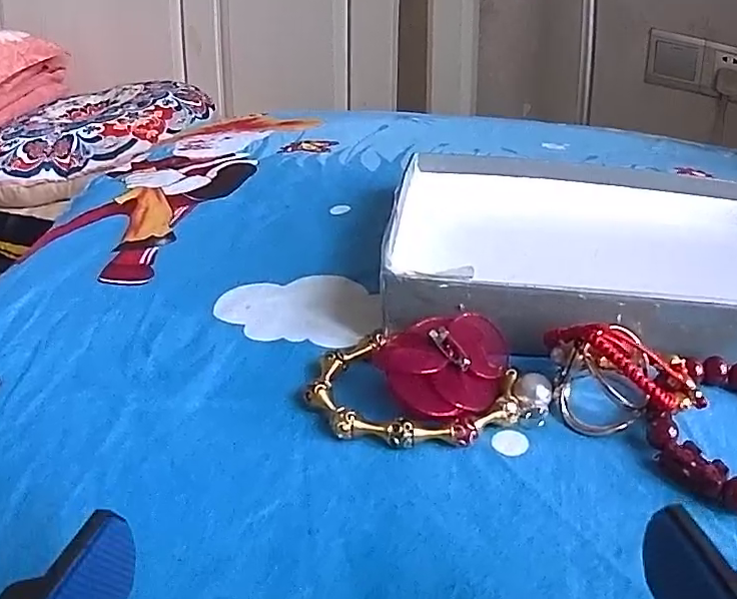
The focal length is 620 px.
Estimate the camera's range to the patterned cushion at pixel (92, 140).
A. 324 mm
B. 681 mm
B

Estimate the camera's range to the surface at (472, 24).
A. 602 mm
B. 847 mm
B

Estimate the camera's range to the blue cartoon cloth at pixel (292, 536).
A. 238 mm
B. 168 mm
B

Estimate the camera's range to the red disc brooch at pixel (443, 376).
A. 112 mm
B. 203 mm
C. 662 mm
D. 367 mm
B

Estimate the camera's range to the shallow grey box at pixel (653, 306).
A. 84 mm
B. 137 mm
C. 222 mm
C

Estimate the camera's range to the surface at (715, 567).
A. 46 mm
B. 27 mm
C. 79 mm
C

